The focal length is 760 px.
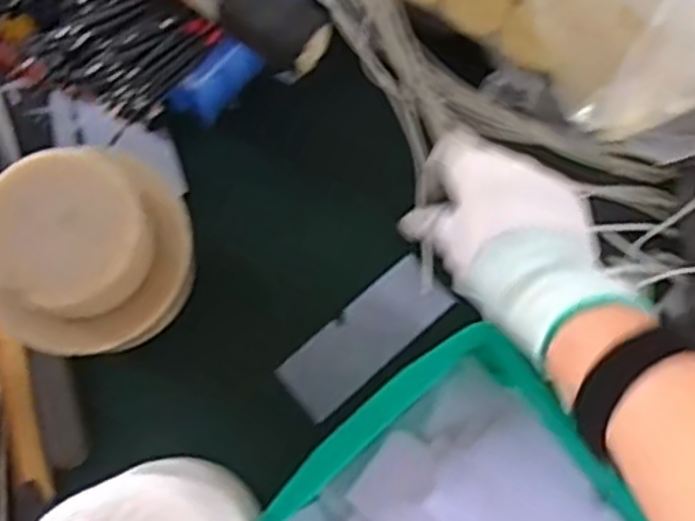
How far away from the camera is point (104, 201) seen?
362 mm

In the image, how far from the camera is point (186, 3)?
1.431ft

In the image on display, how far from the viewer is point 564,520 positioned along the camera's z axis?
0.436 m

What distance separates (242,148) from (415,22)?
0.153 meters

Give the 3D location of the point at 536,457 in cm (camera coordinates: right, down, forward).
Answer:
(10.6, 10.9, 44.3)

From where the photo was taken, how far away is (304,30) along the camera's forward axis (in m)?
0.404

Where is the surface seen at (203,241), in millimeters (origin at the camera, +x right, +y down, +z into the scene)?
(-100, -15, 522)

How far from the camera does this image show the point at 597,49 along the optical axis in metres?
0.464

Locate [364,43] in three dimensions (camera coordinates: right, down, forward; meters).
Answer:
(0.012, -0.155, 0.524)

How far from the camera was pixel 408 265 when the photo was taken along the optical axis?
1.708 feet

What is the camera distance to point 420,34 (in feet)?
1.697

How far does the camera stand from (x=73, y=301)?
0.361 m

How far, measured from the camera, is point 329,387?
0.497 m

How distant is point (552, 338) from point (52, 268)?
0.788 feet

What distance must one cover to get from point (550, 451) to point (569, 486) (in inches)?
0.79
